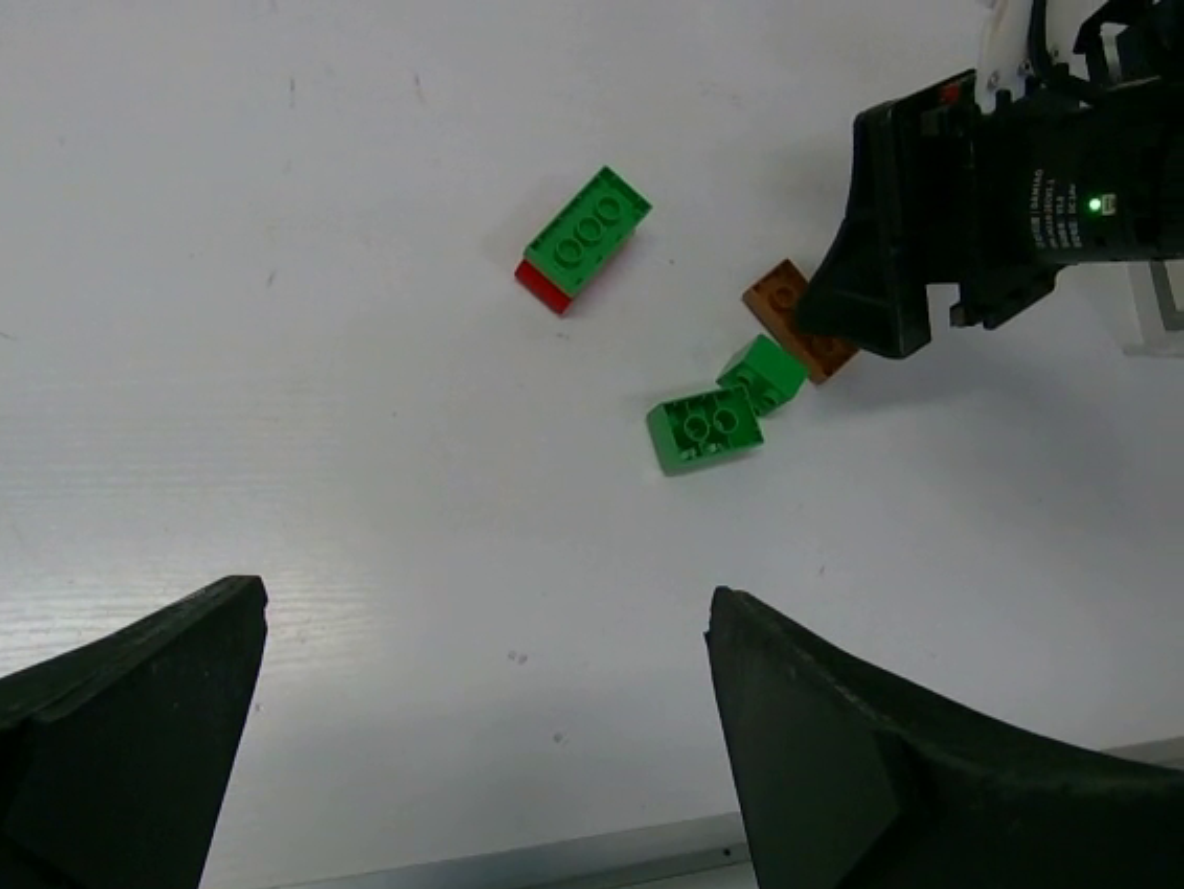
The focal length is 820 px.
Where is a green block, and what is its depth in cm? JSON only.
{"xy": [605, 214], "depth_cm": 39.8}
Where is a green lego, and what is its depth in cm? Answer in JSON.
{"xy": [762, 371], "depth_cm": 39.6}
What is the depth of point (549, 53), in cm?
44.3
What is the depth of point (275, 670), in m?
0.35
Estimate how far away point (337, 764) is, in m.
0.35
